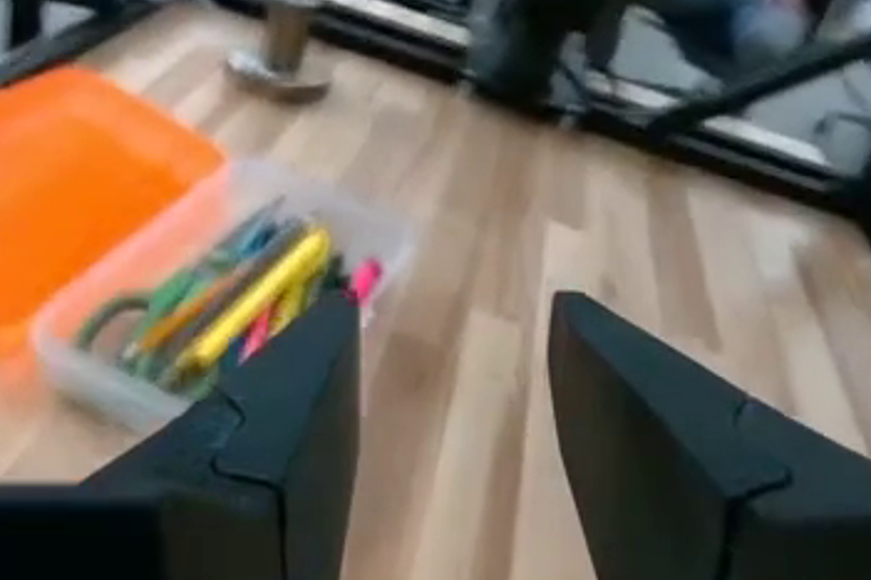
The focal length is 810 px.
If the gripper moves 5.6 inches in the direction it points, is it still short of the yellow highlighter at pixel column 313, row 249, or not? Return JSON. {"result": true}
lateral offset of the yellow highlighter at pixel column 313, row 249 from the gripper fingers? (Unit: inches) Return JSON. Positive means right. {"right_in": -2.3}
